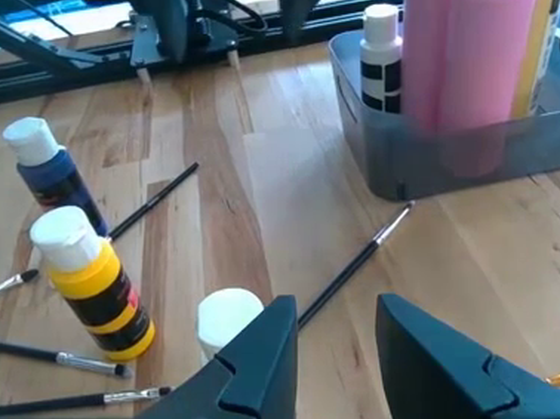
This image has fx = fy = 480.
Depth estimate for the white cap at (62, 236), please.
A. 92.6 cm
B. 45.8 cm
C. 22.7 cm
C
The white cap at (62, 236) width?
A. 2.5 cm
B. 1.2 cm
A
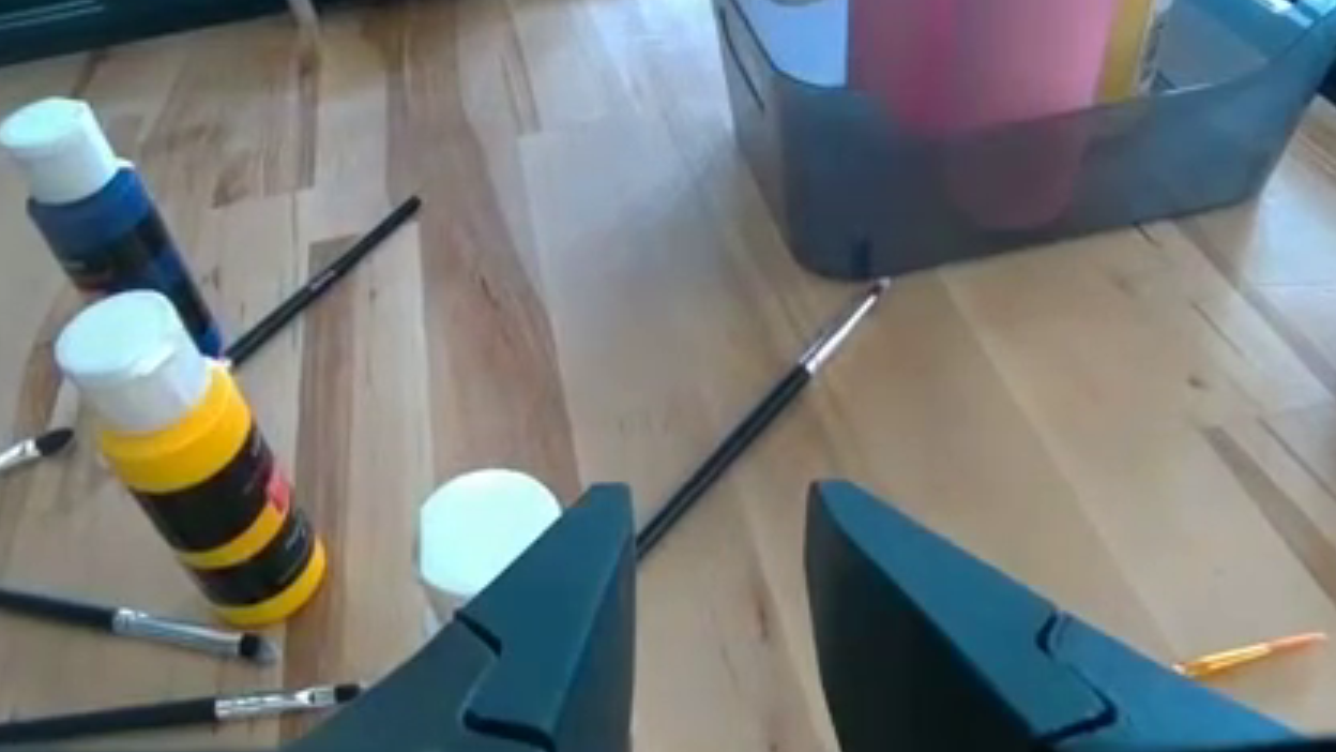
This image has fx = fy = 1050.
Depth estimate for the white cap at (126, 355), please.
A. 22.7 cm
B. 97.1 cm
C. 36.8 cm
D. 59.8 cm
A
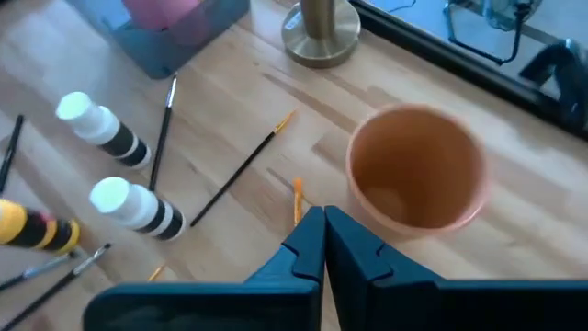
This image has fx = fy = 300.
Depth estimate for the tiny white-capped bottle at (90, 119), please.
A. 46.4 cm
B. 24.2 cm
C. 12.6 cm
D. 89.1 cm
B
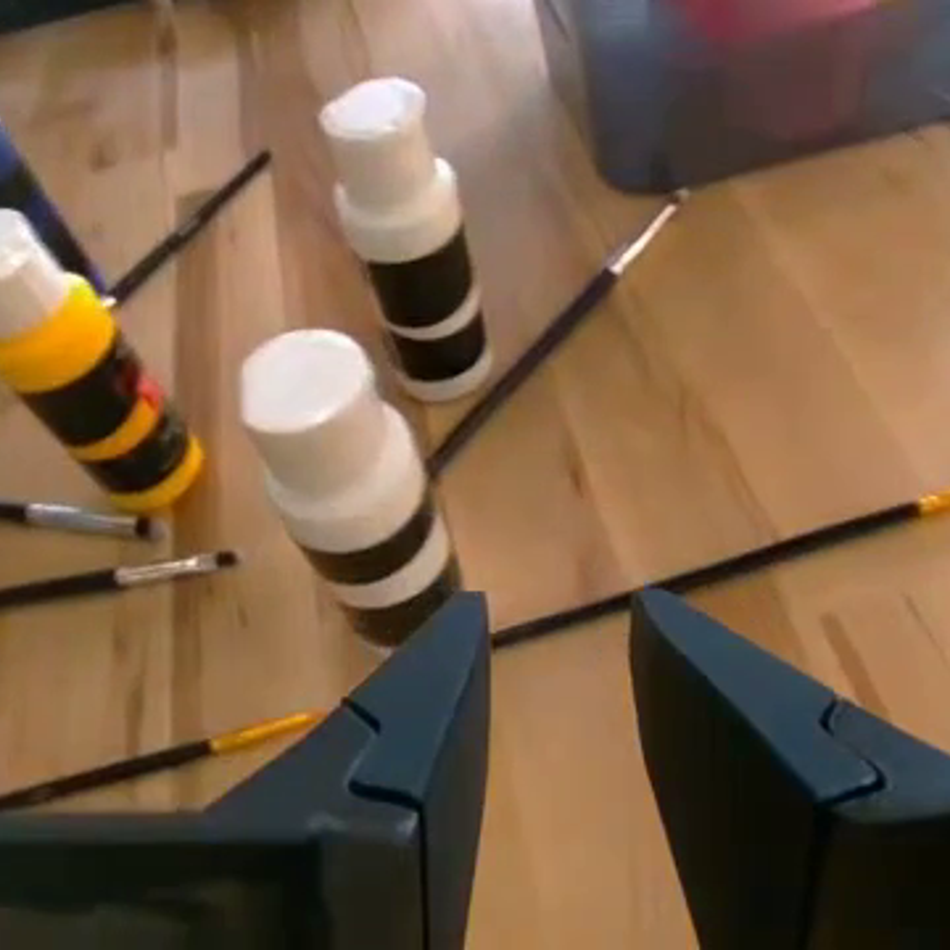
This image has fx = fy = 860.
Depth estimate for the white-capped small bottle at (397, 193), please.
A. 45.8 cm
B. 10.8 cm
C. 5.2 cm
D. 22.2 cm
D
